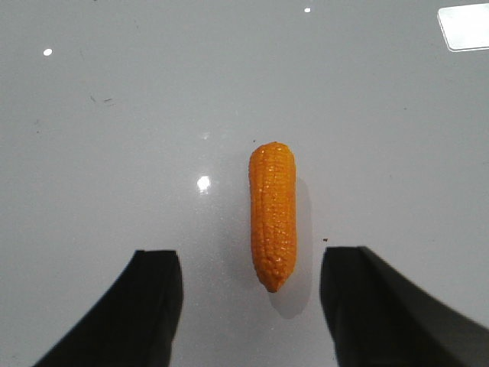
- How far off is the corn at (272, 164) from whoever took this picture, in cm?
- 33.9 cm.
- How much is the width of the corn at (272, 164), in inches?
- 1.5 in.
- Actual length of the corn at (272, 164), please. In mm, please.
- 134 mm.
